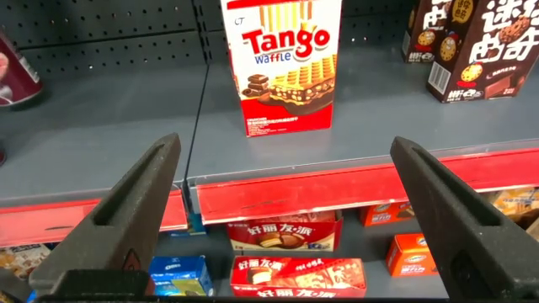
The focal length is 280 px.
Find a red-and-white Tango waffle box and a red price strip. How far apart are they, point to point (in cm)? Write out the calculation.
Red-and-white Tango waffle box: at (282, 68), depth ≈ 26.8 cm
Red price strip: at (338, 189), depth ≈ 26.8 cm
Difference across the image ≈ 13.0 cm
Depth difference = 26.8 - 26.8 = 0.0 cm
Straight-line distance = sqrt(difference across the image^2 + depth difference^2) = sqrt(13.0^2 + 0.0^2) = 13.0 cm
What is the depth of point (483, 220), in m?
0.08
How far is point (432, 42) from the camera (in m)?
0.40
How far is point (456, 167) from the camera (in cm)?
26.5
